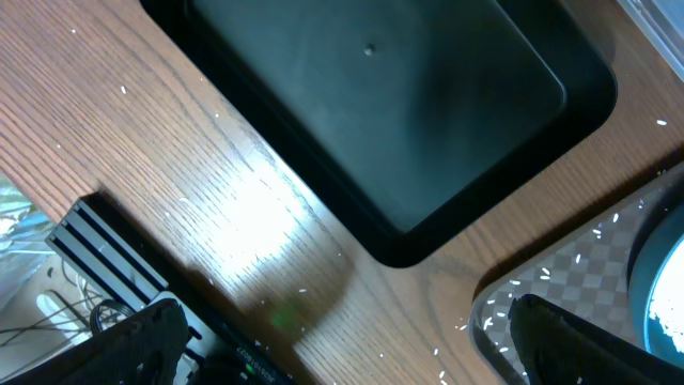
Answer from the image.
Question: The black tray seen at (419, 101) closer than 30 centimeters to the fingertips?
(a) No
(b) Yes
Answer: b

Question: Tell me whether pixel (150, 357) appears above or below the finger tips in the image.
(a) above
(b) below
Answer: b

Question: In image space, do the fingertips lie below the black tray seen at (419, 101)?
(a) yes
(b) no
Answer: a

